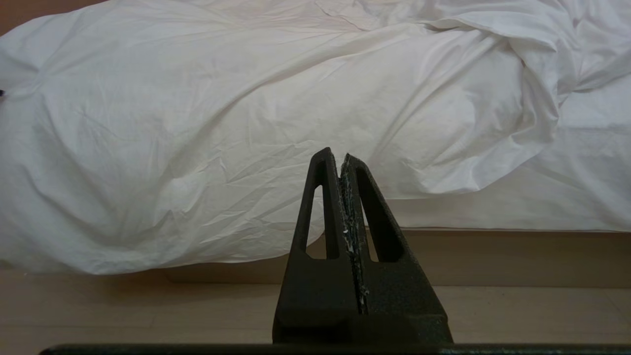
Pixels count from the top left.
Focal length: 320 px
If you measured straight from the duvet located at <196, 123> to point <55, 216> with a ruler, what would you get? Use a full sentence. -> The distance separating the duvet located at <196, 123> and point <55, 216> is roughly 31.8 centimetres.
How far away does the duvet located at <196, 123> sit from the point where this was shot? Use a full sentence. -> The range from the camera to the duvet located at <196, 123> is 46.8 centimetres.
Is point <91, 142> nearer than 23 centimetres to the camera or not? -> No
